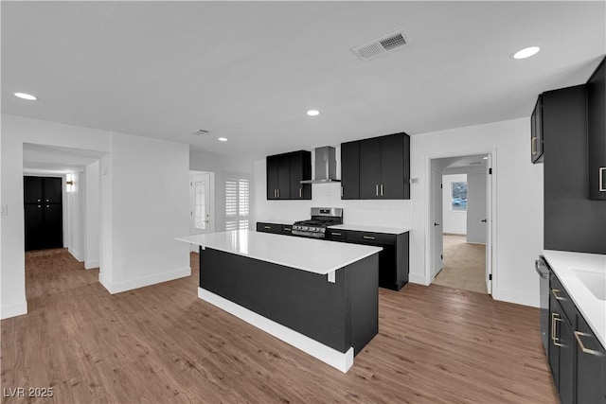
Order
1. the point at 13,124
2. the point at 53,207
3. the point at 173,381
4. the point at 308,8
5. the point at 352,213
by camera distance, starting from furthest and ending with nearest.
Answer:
1. the point at 53,207
2. the point at 352,213
3. the point at 13,124
4. the point at 173,381
5. the point at 308,8

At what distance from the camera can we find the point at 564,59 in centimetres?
189

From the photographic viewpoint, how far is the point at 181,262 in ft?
15.3

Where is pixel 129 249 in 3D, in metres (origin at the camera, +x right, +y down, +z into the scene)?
(-2.72, 0.74, 4.03)

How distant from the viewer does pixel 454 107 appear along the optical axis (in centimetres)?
291

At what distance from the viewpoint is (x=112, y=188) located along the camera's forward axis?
388 cm

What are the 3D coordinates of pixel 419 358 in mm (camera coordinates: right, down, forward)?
(1031, 1377, 2270)

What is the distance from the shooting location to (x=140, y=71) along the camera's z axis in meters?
2.05

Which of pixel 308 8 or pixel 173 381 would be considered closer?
pixel 308 8

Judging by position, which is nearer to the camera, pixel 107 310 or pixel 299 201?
pixel 107 310

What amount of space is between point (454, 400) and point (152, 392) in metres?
2.16

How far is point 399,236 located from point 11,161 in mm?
5108

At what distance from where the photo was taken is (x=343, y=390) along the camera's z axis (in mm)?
1896

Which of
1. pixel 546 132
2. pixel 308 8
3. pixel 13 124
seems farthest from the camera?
pixel 13 124

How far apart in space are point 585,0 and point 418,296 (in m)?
3.36

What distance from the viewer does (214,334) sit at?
270 centimetres

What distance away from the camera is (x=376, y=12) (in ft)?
4.68

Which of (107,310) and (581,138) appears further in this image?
(107,310)

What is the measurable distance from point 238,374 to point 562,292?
234cm

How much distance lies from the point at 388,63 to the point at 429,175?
263 centimetres

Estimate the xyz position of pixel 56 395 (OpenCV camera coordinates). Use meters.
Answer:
(-1.79, 1.40, 1.87)

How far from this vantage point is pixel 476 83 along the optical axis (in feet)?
7.58

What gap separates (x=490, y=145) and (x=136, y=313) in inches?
202
